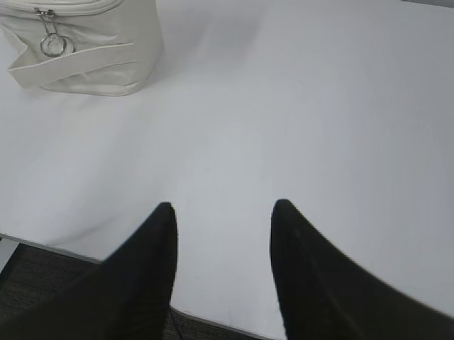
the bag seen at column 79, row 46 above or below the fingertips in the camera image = above
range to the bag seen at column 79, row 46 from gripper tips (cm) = 37
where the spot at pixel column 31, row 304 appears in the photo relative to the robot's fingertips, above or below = below
